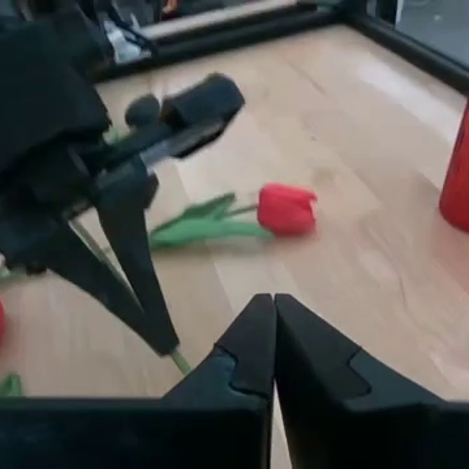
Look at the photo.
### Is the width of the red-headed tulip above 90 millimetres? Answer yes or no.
No

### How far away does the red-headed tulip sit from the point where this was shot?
305 millimetres

